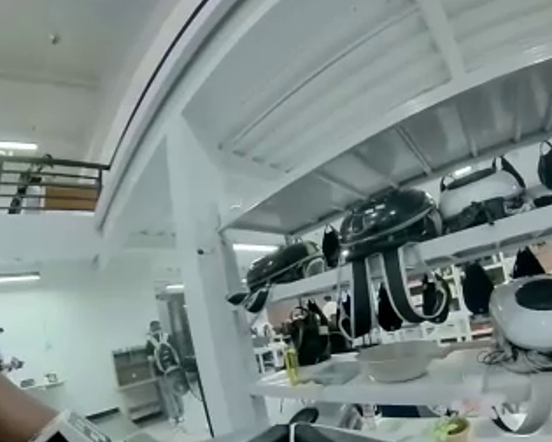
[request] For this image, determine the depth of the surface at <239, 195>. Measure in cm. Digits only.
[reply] 292.7
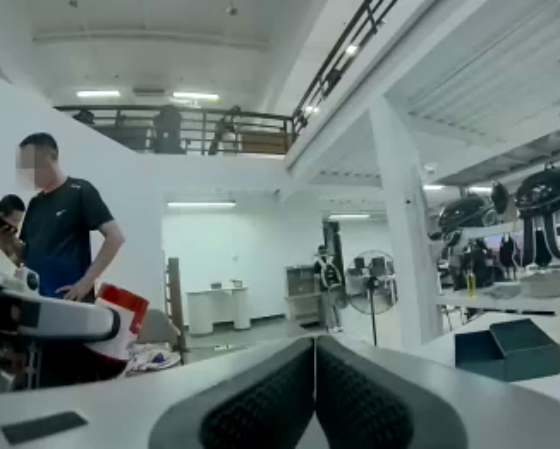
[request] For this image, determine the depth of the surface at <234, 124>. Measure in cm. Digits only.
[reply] 485.4
